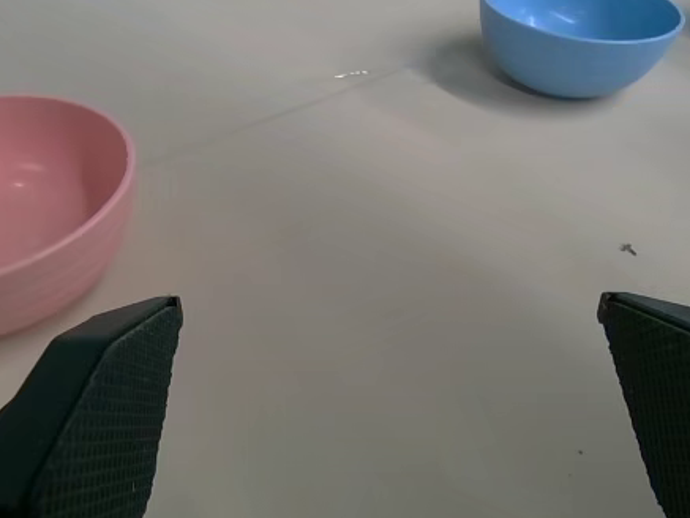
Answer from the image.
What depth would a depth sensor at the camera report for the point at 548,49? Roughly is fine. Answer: Roughly 37 centimeters.
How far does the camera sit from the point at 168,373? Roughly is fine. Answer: 10 centimeters from the camera.
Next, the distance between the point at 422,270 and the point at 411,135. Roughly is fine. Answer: That's roughly 12 centimeters.
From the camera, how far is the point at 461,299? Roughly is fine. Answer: Depth: 28 centimeters.
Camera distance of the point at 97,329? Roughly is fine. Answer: Somewhere near 8 centimeters.
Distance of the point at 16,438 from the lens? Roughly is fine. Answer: The camera is 6 centimeters from the point at 16,438.
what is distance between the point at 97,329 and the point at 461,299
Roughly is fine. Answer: It's about 21 centimeters.
